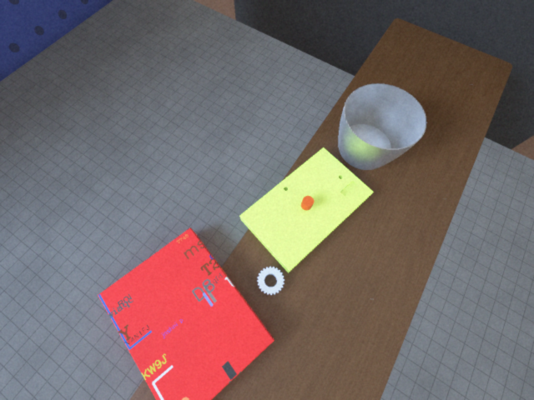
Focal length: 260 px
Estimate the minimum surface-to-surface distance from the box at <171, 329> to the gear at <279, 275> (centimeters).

1.9

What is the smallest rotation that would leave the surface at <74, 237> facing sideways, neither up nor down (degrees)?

90

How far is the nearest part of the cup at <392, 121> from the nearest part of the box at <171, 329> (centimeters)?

20.5

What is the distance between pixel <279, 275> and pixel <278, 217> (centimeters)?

6.5

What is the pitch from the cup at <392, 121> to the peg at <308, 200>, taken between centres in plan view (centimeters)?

12.8

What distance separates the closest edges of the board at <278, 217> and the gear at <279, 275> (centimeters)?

0.6

